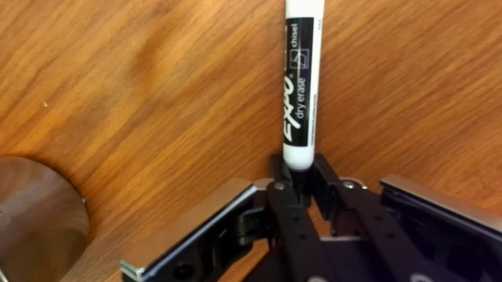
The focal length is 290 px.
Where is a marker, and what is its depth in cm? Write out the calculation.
Pixel: (295, 109)
Edge pixels: (283, 85), (318, 85)
Span in pixels = 318 − 283 = 35 px
Real span ≈ 1.7 cm
Distance = focal length × real span ÷ span in pixels = 290 × 1.7 ÷ 35 = 14.1 cm
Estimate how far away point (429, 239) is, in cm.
11.2
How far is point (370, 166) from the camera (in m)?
0.172
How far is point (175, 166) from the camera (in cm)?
17.9
